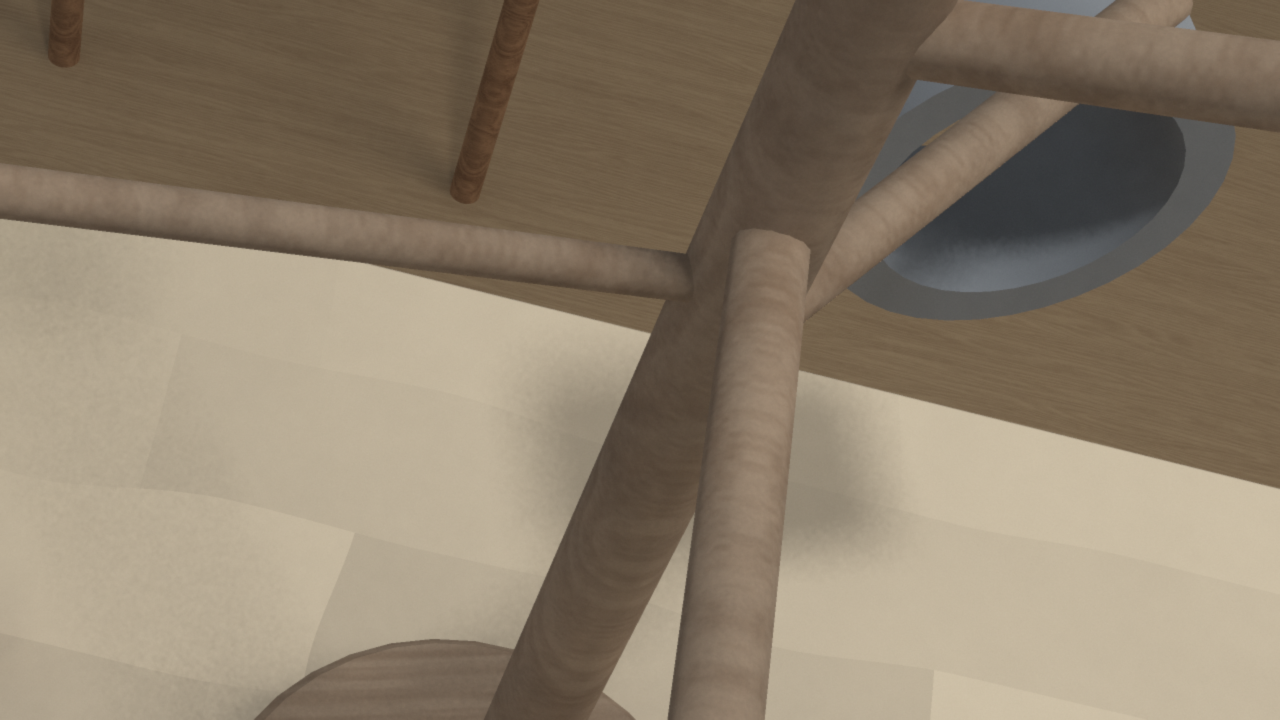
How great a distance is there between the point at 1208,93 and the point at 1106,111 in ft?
0.816

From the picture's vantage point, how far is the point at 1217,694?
0.711 m

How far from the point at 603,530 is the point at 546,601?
0.039 meters

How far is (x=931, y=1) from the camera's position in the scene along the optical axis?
324mm

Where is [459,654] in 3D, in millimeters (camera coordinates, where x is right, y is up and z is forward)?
(-52, -85, 633)

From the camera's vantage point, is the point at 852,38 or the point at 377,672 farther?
the point at 377,672

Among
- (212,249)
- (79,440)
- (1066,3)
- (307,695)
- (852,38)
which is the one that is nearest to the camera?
(852,38)

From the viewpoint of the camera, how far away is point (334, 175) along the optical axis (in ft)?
6.524

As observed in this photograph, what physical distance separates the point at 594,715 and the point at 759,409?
1.021ft

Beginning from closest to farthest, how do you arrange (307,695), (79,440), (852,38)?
(852,38) → (307,695) → (79,440)

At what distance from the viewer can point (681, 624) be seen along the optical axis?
31.6 cm

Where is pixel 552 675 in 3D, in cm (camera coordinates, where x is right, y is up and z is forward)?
(-1.9, -7.0, 48.8)

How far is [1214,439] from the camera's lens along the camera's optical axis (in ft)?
6.800

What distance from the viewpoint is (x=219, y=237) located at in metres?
0.352

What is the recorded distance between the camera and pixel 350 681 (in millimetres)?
620

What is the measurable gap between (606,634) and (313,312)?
0.876 feet

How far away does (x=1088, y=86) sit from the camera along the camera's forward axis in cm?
32.3

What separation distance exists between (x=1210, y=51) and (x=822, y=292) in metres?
0.118

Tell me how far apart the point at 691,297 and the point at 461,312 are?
34.4 cm

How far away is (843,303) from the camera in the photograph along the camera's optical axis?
2054 millimetres

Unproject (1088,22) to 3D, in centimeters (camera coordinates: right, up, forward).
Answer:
(6.6, 5.0, 32.4)

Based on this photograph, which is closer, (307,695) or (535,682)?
(535,682)

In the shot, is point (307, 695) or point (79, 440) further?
point (79, 440)
